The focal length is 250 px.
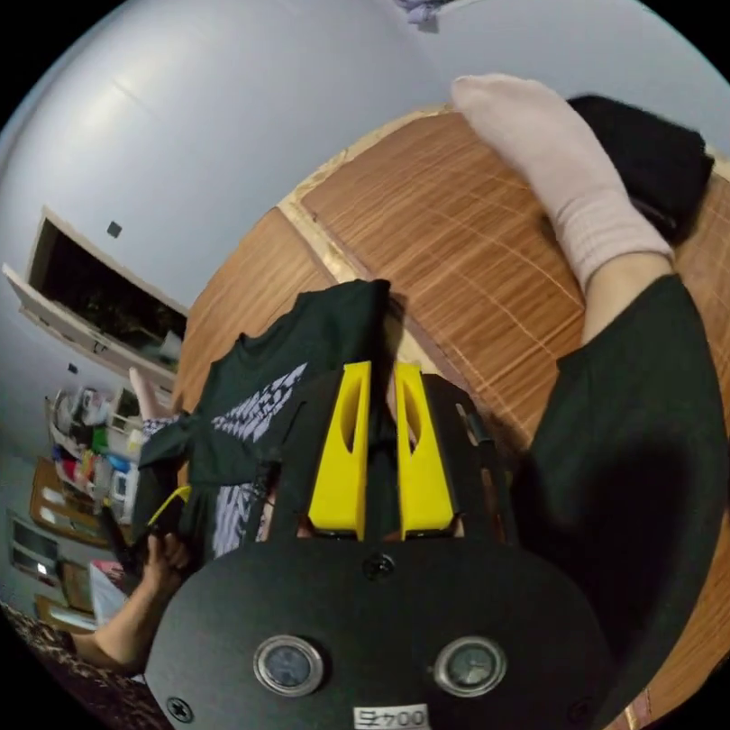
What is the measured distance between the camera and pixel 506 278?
0.25 metres

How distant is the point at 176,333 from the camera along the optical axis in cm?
303.4

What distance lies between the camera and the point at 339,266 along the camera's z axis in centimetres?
46.3

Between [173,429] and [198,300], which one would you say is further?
[198,300]

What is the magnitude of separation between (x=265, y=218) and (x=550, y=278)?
4.654 ft

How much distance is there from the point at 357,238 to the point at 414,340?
0.30 m

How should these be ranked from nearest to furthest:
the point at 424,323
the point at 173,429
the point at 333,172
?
the point at 424,323 → the point at 173,429 → the point at 333,172

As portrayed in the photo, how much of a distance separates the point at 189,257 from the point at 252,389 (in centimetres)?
183.7

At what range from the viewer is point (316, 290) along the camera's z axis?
469mm

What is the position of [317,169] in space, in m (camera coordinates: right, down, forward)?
(-0.273, -1.044, 1.115)

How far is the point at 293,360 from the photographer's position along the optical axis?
0.40 metres

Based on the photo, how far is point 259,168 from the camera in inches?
43.16

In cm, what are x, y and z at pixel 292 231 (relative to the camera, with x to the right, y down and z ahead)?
(-25.1, -45.1, 77.2)

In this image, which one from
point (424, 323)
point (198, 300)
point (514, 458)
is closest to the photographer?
point (514, 458)

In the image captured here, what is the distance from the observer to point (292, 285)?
55.2 cm

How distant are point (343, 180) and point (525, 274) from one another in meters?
0.80

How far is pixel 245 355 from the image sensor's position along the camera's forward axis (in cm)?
52.9

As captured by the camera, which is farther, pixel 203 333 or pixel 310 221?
pixel 203 333

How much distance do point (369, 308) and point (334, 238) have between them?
1.050ft

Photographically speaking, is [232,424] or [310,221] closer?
[232,424]

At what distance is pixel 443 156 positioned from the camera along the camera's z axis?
47.0cm

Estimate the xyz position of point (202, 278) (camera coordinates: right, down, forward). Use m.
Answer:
(-1.339, -0.714, 1.770)

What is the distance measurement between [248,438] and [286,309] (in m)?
0.27
